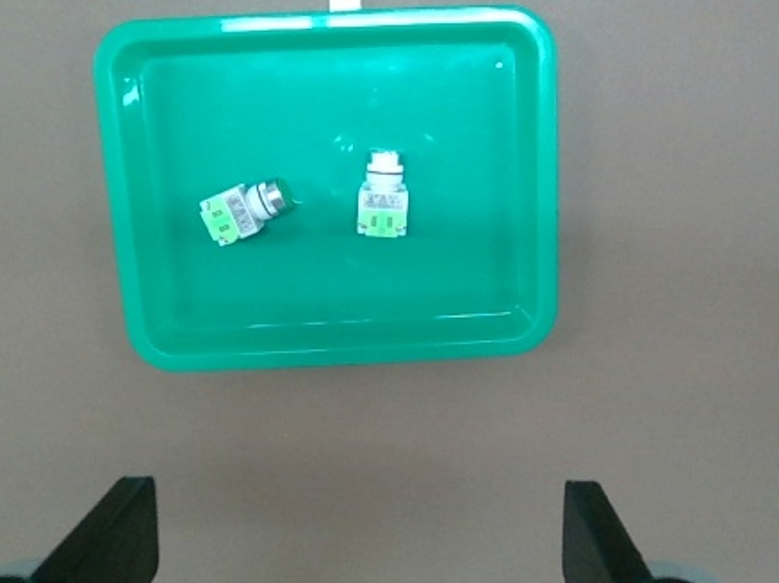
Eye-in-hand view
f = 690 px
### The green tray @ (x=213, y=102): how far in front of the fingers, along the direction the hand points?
0.376m more.

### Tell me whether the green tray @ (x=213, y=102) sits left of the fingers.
Yes

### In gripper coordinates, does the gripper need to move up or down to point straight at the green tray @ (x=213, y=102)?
Move up.

